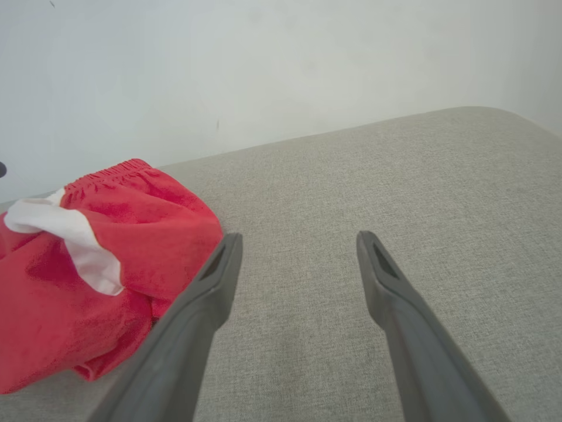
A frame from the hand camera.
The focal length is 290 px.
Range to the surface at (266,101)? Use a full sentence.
From the lens, the surface at (266,101) is about 57.2 centimetres away.
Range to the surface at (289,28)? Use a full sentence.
From the lens, the surface at (289,28) is about 50.7 centimetres away.
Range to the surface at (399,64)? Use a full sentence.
From the lens, the surface at (399,64) is about 52.7 centimetres away.
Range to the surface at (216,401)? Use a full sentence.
From the lens, the surface at (216,401) is about 16.2 centimetres away.
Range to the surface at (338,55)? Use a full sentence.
From the lens, the surface at (338,55) is about 52.5 centimetres away.
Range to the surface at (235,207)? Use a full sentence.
From the lens, the surface at (235,207) is about 30.4 centimetres away.
